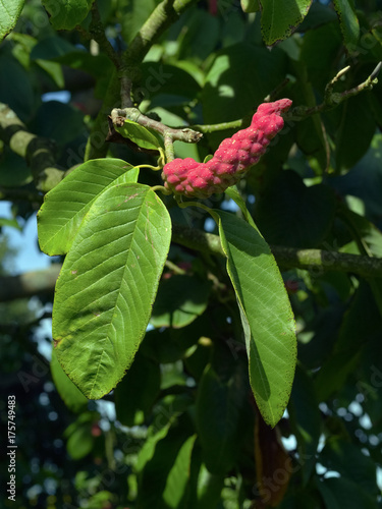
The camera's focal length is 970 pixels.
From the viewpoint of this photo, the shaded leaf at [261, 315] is 0.52 m away.
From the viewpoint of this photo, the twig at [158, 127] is 0.54 m away.
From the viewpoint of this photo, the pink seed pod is 0.49 m away.
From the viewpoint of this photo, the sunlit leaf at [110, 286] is 0.50 m away.
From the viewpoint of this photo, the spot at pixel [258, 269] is 0.52 m away.
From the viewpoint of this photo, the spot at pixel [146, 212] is 0.51 m away.
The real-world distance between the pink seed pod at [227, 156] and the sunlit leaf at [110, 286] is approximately 0.09 m.
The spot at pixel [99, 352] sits 0.49 m from the camera.
